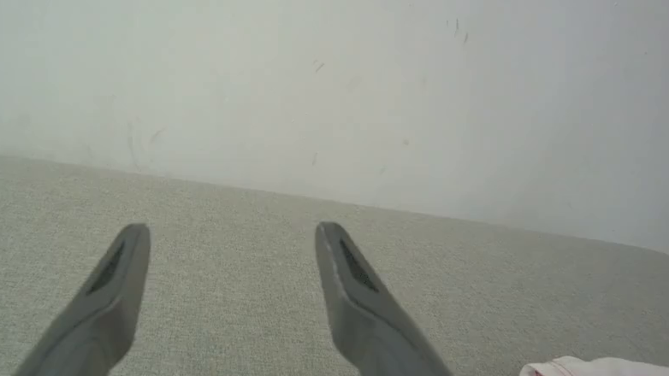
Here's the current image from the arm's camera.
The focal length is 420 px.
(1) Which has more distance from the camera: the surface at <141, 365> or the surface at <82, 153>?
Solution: The surface at <82, 153>.
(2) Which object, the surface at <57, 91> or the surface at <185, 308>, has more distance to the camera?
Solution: The surface at <57, 91>.
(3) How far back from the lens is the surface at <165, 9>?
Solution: 0.478 metres.
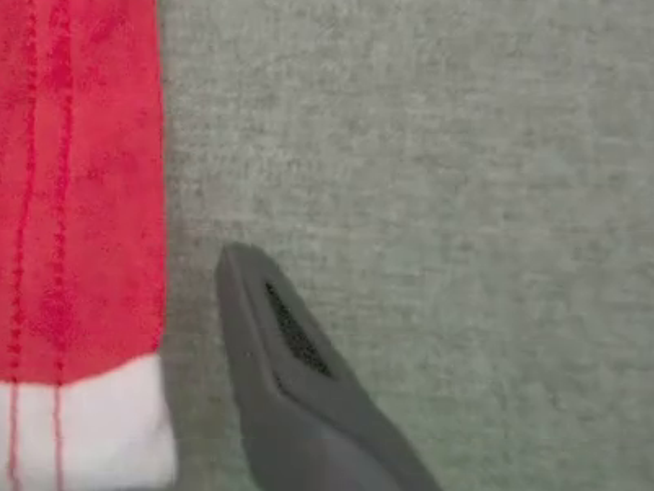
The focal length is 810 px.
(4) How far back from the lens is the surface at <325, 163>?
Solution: 0.117 metres.
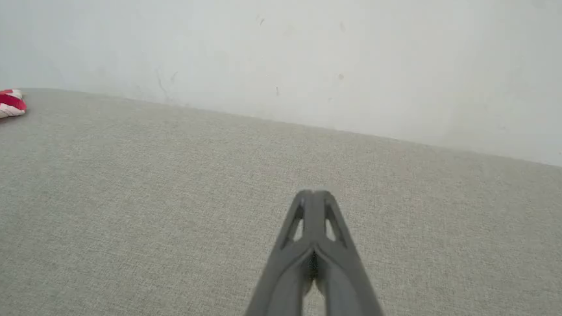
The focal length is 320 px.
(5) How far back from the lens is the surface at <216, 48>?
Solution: 0.640 metres.
